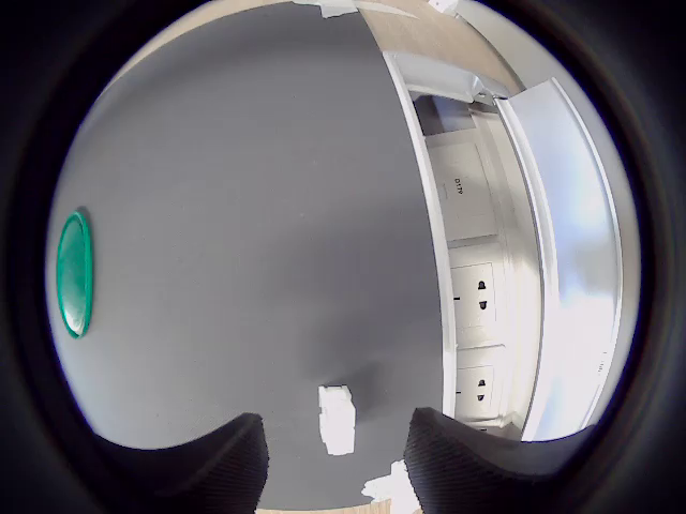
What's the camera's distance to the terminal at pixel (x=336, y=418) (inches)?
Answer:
4.0 in.
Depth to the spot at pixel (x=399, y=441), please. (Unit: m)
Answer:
0.121 m.
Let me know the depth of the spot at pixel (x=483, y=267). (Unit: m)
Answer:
0.229 m.
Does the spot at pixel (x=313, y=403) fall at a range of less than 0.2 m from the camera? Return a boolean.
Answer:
True
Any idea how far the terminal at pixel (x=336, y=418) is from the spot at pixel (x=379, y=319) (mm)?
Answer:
46 mm.
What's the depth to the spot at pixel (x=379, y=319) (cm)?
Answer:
12.3 cm.
